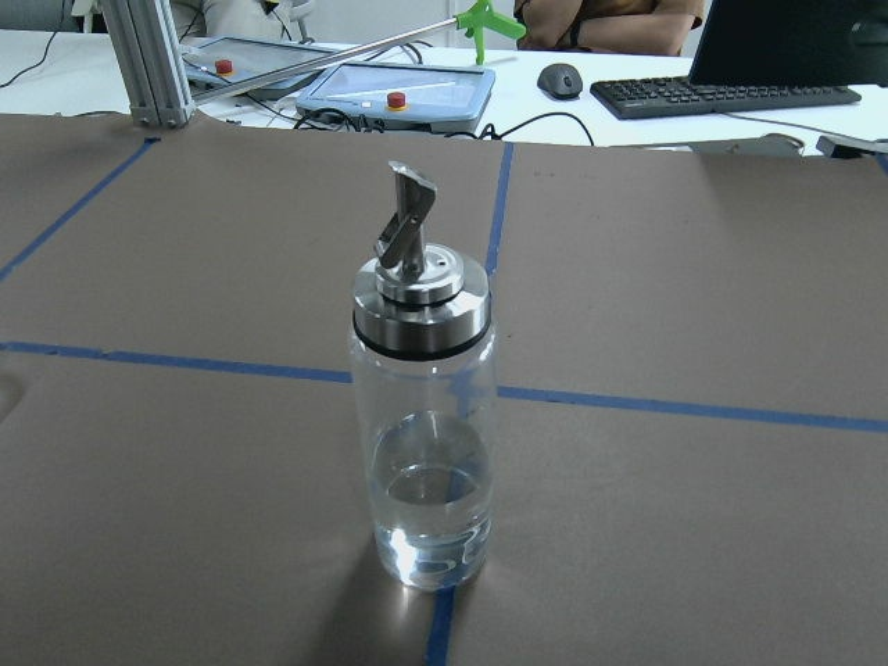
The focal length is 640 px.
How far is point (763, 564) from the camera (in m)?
0.332
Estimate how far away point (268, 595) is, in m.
0.315
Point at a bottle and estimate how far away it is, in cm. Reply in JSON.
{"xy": [423, 332], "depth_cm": 22.2}
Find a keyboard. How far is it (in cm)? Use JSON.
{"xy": [630, 97], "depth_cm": 107.0}
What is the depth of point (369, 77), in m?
1.109
